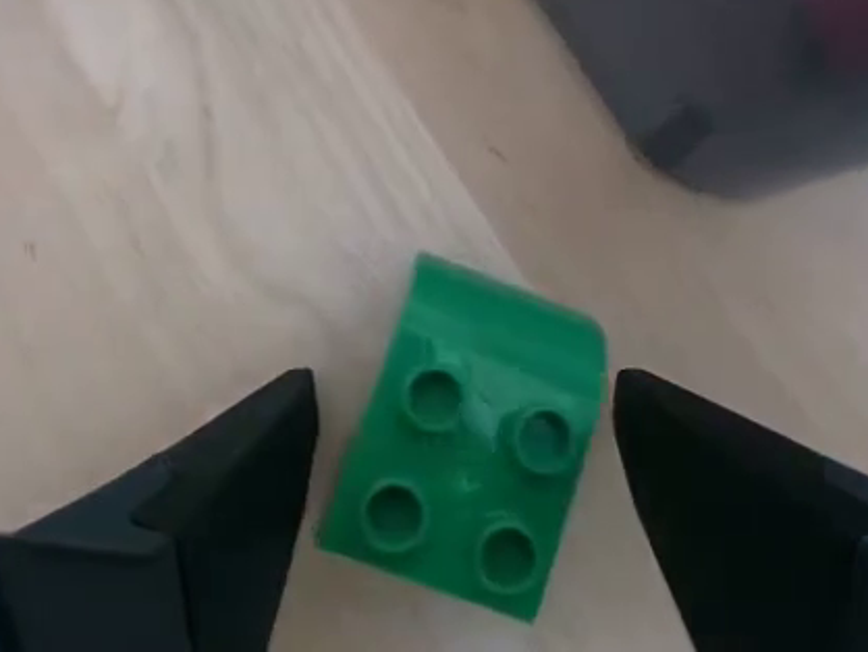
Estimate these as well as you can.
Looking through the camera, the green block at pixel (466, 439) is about 0.086 m away.
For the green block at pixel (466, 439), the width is 0.029 m.
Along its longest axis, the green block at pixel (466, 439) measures 0.040 m.
